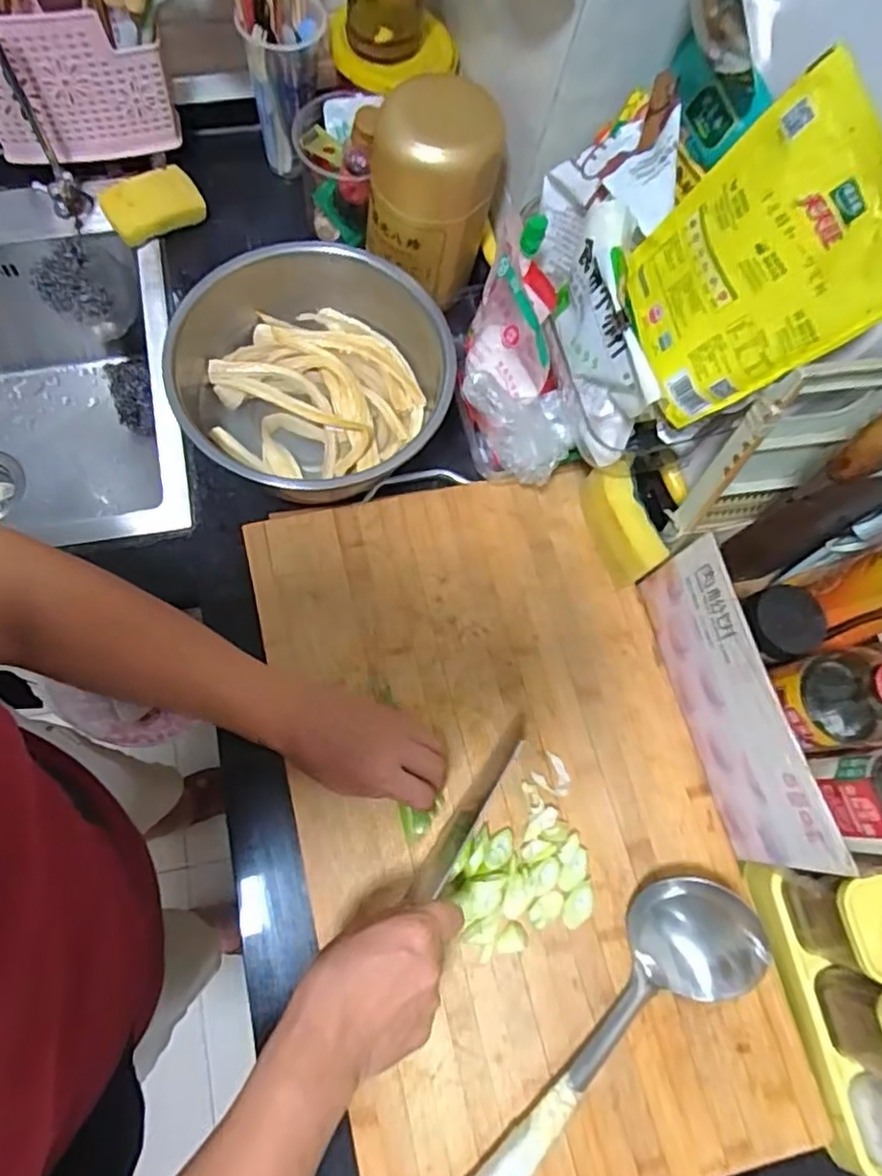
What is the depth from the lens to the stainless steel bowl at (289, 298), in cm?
59.7
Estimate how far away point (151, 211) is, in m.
0.688
